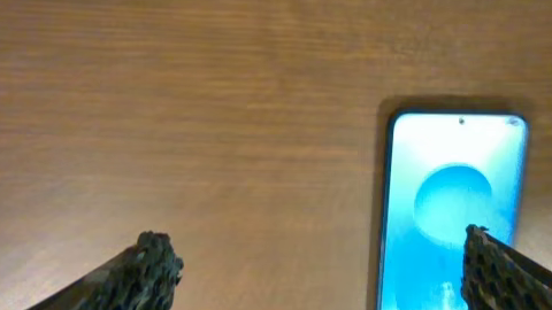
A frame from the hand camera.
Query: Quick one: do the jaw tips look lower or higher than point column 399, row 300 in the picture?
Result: Higher.
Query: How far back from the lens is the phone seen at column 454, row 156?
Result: 18.6 cm.
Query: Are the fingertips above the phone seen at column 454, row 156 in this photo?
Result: No.
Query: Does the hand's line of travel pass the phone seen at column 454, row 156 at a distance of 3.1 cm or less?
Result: No.
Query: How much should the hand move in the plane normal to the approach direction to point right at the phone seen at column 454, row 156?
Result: 6.7 cm to the right and 2.6 cm down.
